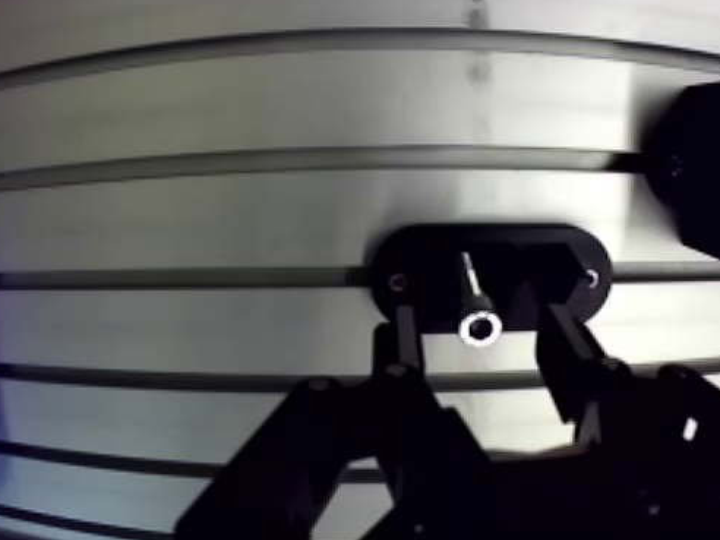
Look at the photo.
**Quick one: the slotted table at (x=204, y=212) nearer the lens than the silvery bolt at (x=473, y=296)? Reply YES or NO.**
NO

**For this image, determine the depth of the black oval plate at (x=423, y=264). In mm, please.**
approximately 226 mm

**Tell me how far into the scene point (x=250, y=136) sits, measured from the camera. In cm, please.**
approximately 22.7 cm

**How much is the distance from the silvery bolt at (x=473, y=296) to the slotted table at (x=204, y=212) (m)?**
approximately 0.120 m

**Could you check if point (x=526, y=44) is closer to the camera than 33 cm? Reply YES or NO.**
YES

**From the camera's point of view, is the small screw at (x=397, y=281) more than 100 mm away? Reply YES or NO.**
YES

